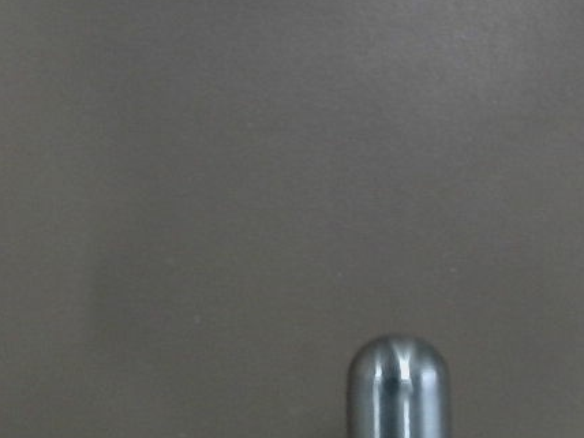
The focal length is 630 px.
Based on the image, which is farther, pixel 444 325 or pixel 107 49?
pixel 107 49

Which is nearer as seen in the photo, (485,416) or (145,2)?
(485,416)

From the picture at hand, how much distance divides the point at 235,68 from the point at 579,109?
0.414 ft

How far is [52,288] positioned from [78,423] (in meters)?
0.048

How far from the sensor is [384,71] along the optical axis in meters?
0.231

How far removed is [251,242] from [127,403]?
7.1 centimetres

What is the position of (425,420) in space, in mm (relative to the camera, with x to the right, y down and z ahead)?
(32, 49, 150)

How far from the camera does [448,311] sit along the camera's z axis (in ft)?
0.717

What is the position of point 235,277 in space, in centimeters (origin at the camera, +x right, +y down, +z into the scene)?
(-2.0, 2.1, 22.6)

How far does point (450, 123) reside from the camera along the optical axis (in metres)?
0.227

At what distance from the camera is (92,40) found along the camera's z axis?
0.241 m

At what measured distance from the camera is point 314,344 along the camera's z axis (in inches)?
8.69

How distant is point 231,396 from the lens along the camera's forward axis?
0.724ft

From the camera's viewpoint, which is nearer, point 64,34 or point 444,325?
point 444,325

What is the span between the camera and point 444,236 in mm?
222

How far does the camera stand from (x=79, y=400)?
0.737ft

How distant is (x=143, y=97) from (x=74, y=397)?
10.9 cm

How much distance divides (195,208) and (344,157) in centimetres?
5.6

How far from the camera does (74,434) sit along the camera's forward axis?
223 mm

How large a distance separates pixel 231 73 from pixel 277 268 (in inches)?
2.88

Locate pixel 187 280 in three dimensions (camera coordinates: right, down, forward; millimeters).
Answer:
(-37, 22, 227)
